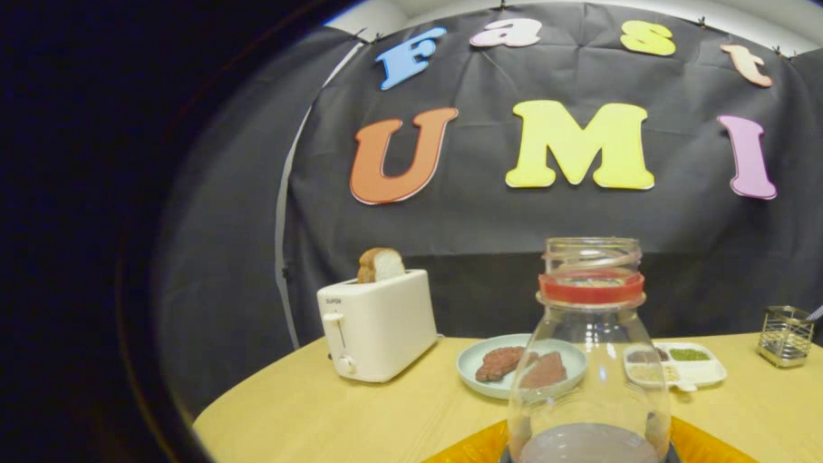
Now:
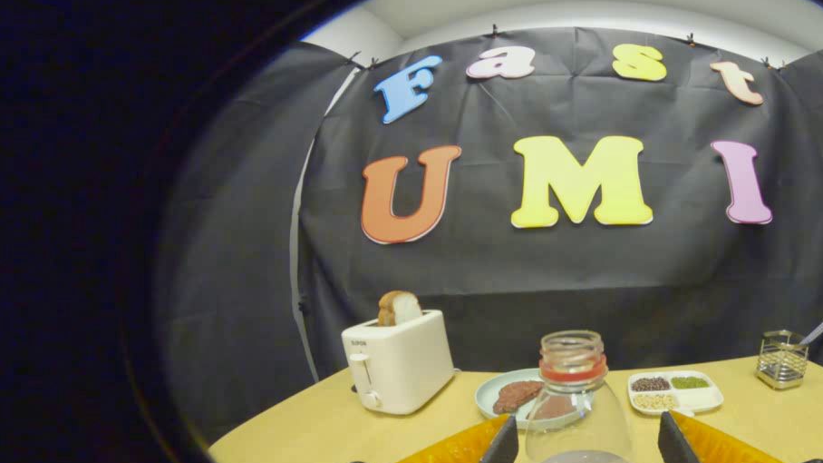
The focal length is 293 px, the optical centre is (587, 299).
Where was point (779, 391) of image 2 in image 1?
[782, 369]
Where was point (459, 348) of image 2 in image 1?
[444, 312]
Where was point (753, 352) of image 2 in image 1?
[754, 328]
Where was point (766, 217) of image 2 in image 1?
[770, 193]
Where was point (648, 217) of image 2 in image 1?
[649, 183]
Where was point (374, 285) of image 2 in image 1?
[359, 246]
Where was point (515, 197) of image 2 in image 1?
[511, 157]
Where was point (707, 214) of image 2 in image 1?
[710, 185]
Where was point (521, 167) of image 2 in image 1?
[519, 128]
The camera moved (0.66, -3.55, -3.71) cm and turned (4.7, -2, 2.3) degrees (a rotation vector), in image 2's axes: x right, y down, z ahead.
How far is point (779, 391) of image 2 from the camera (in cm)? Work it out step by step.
In image 1: (782, 369)
Lens distortion: too large to triangulate
Estimated depth ≈ 43.5 cm
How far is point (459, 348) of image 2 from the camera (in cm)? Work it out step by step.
In image 1: (444, 312)
Lens distortion: too large to triangulate
Estimated depth ≈ 66.6 cm
